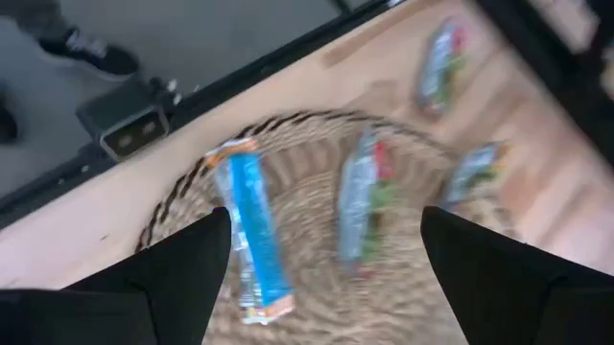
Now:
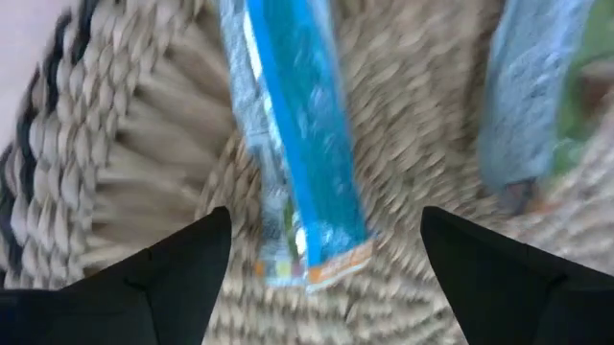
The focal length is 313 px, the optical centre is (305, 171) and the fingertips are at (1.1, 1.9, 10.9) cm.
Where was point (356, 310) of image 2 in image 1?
[291, 339]
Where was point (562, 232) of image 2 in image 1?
[395, 288]
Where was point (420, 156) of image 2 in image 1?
[314, 254]
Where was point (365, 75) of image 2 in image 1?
[283, 219]
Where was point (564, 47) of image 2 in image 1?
[366, 202]
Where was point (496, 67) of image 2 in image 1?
[340, 211]
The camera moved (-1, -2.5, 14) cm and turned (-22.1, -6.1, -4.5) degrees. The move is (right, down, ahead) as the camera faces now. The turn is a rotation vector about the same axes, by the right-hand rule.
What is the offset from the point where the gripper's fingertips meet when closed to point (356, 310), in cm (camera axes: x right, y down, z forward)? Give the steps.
Same point in image 1: (291, 339)
Lens distortion: small
Corrected for the turn = (291, 339) rotated by (22.1, 6.1, 4.5) degrees = (317, 204)
Disparity in y = 204 − 310 = -106 px
Pixels from centre = 204 − 171 = 33 px
Depth = (focal length × move down − pixels from centre × move ahead) ÷ disparity = (313 × (-2.5) − 33 × 14) ÷ (-106) = (-782.5 − 462) ÷ (-106) = -1244.5 ÷ (-106) = 11.7 cm
Right of the camera = (x − centre x) × depth ÷ focal length = (356 − 305) × 11.7 ÷ 313 = 1.9 cm
Down from the camera = (y − centre y) × depth ÷ focal length = (310 − 171) × 11.7 ÷ 313 = 5.2 cm
From the fingertips = (right, down, depth) − fingertips = (1.9, 5.2, 11.7) − (1.1, 1.9, 10.9) = (0.8, 3.3, 0.8) cm
Would closing now pinch that exact spot? no
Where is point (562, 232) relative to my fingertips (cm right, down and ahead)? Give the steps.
Same point in image 1: (395, 288)
Lens distortion: small
Corrected for the turn = (395, 288) rotated by (22.1, 6.1, 4.5) degrees = (420, 172)
Disparity in x = 420 − 562 = -142 px
Pixels from centre = 420 − 305 = 115 px
Depth = (focal length × move right − pixels from centre × move ahead) ÷ disparity = (313 × (-1) − 115 × 14) ÷ (-142) = (-313 − 1610) ÷ (-142) = -1923 ÷ (-142) = 13.5 cm
Right of the camera = (x − centre x) × depth ÷ focal length = (562 − 305) × 13.5 ÷ 313 = 11.1 cm
Down from the camera = (y − centre y) × depth ÷ focal length = (232 − 171) × 13.5 ÷ 313 = 2.6 cm
From the fingertips = (right, down, depth) − fingertips = (11.1, 2.6, 13.5) − (1.1, 1.9, 10.9) = (10.0, 0.7, 2.6) cm
Would closing now pinch that exact spot? no
